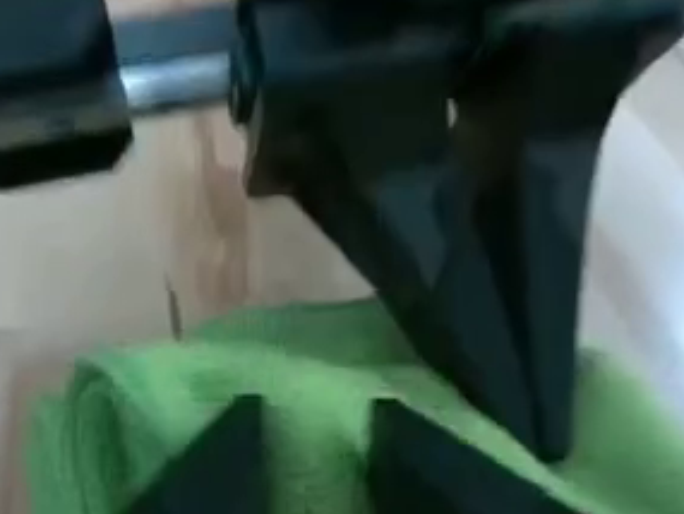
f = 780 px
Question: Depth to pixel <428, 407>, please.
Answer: Measured from the camera, pixel <428, 407> is 5 in away.

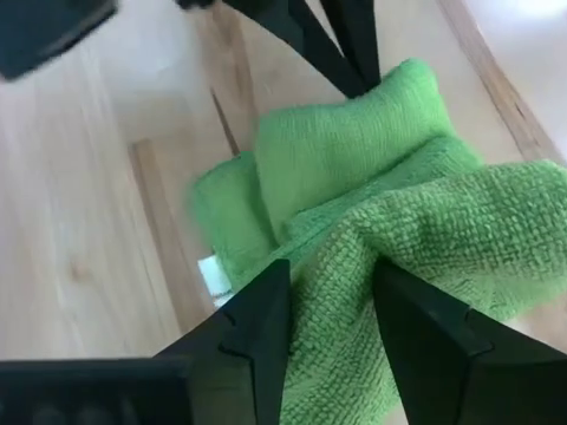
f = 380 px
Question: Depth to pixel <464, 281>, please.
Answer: Measured from the camera, pixel <464, 281> is 4 in away.

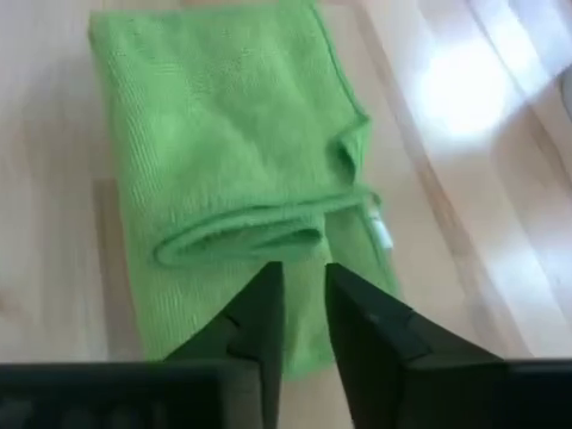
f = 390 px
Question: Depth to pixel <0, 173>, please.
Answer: Measured from the camera, pixel <0, 173> is 6 in away.

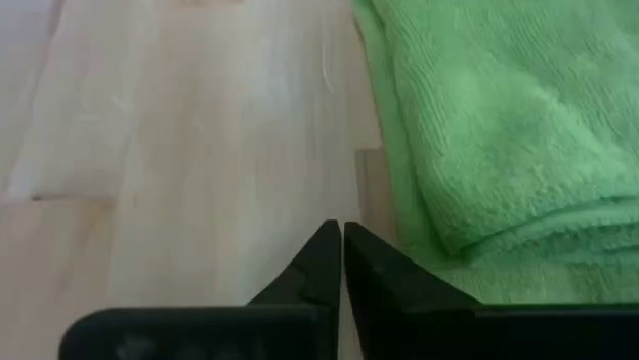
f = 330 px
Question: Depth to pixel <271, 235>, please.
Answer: Measured from the camera, pixel <271, 235> is 5 in away.

